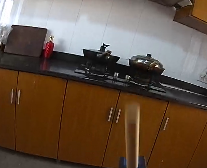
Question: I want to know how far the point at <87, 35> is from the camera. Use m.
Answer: About 1.817 metres from the camera.

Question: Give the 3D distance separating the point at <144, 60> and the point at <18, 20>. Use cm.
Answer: Approximately 141.6 centimetres.

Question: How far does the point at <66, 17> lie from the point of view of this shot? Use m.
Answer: It's roughly 1.779 metres from the lens.

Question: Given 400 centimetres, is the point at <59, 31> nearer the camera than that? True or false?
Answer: true

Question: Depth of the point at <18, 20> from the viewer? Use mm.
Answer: The camera is 1766 millimetres from the point at <18, 20>.

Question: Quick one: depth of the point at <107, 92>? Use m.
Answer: Its depth is about 1.322 metres.

